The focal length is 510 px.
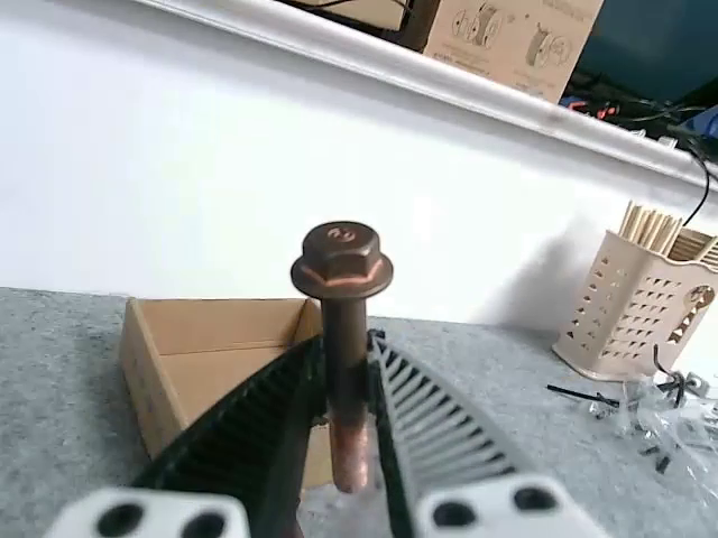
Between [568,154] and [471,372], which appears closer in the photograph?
[471,372]

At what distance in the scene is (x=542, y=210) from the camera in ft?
2.026

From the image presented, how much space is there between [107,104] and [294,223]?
185mm

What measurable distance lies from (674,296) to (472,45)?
0.399 meters

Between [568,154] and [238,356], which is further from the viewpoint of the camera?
[568,154]

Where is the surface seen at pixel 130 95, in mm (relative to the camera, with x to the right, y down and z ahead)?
(-178, -135, 395)

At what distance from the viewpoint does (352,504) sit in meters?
0.300

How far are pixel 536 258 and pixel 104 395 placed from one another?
0.512m

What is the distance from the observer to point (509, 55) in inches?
23.66

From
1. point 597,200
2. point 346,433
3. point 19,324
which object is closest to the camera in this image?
point 346,433

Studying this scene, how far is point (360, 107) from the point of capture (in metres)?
0.472

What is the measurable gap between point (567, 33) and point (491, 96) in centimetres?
18.0

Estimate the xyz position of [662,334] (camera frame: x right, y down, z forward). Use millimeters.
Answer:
(394, 85, 660)

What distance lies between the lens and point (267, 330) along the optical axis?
16.83 inches

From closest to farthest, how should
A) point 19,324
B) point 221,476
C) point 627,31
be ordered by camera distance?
point 221,476 → point 19,324 → point 627,31

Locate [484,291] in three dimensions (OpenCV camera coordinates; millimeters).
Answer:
(156, 28, 630)

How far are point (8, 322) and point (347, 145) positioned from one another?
31.1 centimetres

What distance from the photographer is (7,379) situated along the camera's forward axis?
12.44 inches

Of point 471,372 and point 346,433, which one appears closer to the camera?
point 346,433

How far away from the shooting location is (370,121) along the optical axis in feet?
1.580

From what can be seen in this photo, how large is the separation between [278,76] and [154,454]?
12.23 inches

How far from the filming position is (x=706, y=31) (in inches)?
48.25

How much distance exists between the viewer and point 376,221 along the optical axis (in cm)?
52.6
